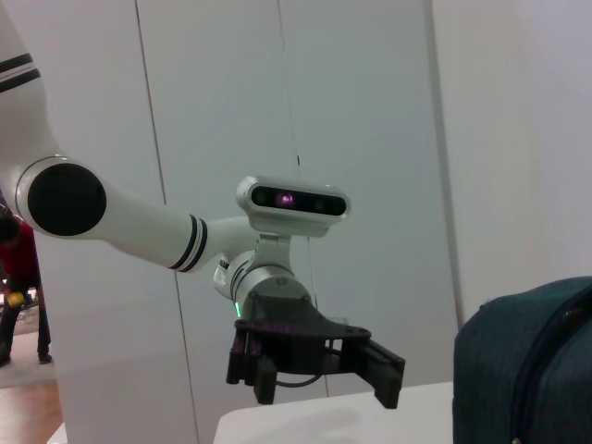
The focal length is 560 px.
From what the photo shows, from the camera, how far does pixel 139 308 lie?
4.999 feet

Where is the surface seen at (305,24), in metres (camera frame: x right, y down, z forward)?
(0.009, -0.486, 1.372)

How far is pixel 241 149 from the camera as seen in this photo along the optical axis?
4.697 feet

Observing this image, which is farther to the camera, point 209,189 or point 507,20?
point 209,189

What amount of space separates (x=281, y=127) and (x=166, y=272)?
19.62 inches

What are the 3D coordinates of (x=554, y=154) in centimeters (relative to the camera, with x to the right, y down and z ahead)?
(38.2, -10.5, 85.6)

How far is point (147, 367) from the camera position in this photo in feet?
5.045

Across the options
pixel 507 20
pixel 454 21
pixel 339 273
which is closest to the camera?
pixel 507 20

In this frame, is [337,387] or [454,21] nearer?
[454,21]

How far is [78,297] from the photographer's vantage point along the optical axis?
1527mm

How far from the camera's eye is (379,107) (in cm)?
137.5

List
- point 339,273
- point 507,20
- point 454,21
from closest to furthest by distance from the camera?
1. point 507,20
2. point 454,21
3. point 339,273

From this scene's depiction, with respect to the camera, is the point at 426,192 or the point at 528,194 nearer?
the point at 528,194

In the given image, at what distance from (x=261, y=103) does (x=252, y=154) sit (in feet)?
0.430

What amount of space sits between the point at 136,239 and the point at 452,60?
906 millimetres

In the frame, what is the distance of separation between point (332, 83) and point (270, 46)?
0.179 metres

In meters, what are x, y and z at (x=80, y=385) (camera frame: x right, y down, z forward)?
(-0.607, 0.443, 1.551)

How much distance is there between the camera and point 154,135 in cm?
144.6

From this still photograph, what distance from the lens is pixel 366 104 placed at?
1.378 metres

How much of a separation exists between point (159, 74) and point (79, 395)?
2.941ft

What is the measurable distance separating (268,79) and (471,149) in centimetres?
53.1

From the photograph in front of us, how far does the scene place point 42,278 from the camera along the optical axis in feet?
5.014

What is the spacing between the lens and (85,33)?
143.1 centimetres
